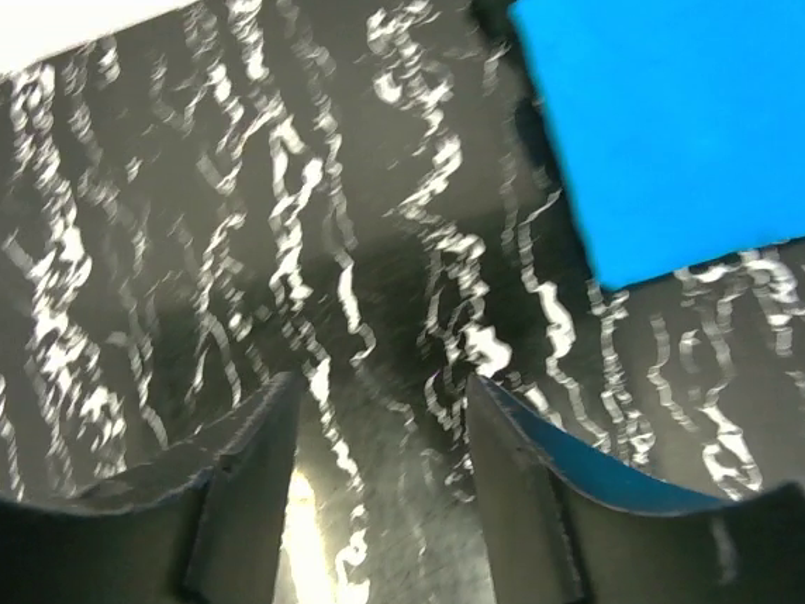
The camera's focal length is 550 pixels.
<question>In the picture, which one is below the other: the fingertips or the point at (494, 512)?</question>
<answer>The point at (494, 512)</answer>
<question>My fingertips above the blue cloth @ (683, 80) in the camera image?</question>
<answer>No</answer>
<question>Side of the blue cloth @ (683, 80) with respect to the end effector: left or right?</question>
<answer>Right</answer>
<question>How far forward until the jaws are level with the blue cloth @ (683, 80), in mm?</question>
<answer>228 mm</answer>
